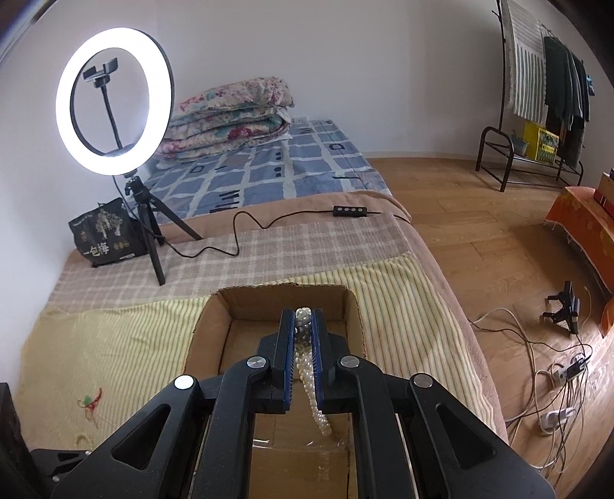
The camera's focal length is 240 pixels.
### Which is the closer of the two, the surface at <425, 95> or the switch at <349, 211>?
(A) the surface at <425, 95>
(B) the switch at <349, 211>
B

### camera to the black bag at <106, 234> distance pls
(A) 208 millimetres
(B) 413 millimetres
B

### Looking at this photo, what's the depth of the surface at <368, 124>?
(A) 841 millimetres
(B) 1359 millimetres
B

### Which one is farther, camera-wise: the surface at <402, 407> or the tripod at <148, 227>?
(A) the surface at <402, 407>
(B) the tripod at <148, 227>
B

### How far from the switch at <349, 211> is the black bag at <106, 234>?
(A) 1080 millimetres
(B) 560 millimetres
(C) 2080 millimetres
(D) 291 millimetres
B

